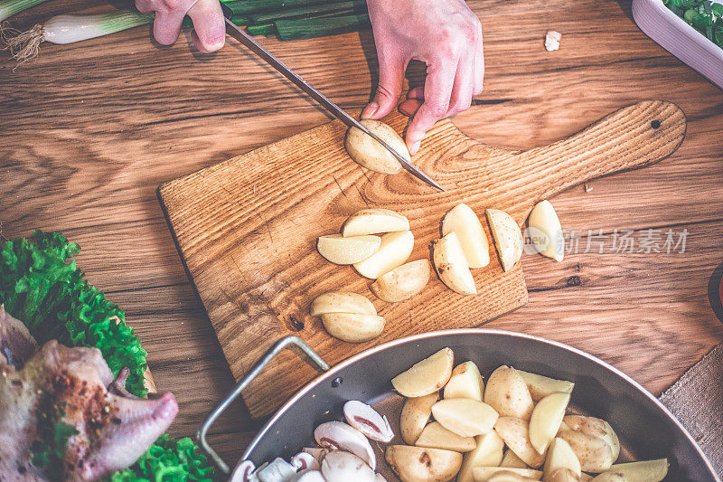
**Question:** Which of these two is further from the camera: the sliced potato wedge at 373,222, the sliced mushroom at 344,441?
**Answer:** sliced potato wedge

**Question:** What is the Euclidean distance between the metal frying pan at 487,354 and the sliced mushroom at 344,441, in mm? Digits only.
**Answer:** 136

**Question:** How far away does the whole potato at 376,149 sit from the point where this was shot, in mm? Digits only.
**Answer:** 606

